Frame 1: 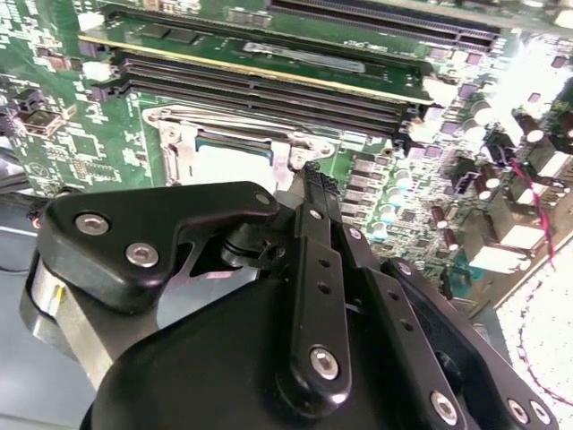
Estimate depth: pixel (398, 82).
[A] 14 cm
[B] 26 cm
[A]

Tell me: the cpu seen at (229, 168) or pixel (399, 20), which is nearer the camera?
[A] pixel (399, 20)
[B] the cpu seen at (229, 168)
[A]

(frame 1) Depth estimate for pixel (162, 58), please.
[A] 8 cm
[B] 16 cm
[B]

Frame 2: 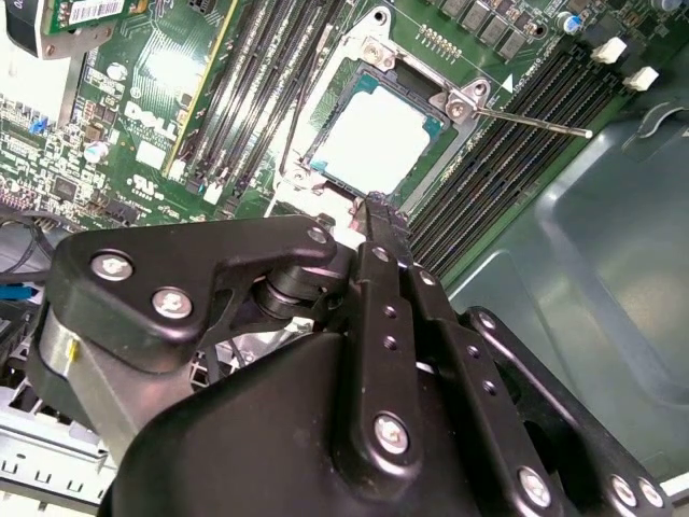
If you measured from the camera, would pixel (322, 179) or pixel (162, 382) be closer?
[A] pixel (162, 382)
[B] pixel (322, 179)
[A]

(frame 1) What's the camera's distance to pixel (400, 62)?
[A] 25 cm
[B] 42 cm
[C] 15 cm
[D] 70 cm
[C]

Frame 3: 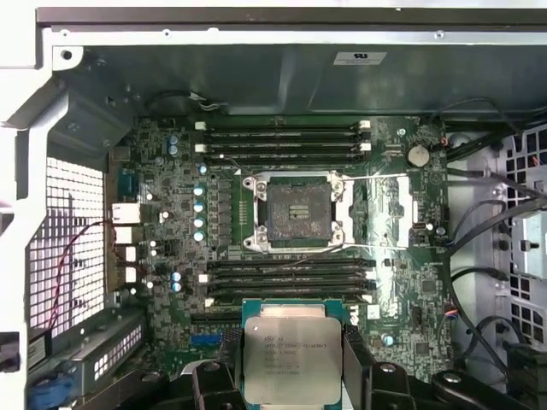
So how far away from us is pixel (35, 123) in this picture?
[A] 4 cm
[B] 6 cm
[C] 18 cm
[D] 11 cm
[C]

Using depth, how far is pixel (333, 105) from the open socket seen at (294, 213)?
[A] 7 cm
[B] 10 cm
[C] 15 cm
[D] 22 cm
[B]

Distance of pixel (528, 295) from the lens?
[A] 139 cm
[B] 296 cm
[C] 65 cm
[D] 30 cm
[D]

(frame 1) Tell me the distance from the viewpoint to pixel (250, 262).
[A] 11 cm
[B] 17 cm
[A]

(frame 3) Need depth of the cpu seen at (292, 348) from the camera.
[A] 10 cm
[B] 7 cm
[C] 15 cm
[C]

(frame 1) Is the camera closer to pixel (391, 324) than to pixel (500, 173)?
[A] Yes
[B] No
[A]

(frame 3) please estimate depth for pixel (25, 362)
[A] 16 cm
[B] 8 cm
[A]

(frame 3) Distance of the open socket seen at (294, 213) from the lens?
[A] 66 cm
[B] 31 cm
[B]

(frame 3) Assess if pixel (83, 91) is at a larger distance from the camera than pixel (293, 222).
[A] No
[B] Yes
[A]

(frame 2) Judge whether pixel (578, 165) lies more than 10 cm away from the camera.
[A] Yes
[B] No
[A]

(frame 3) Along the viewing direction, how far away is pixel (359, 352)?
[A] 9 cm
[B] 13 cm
[B]

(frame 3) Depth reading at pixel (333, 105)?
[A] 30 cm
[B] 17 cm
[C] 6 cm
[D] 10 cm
[A]

